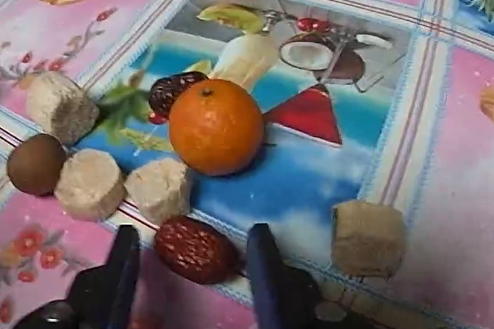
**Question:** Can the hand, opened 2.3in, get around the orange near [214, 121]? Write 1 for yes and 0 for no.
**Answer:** 1

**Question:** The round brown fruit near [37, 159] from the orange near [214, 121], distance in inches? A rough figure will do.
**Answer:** About 3in apart.

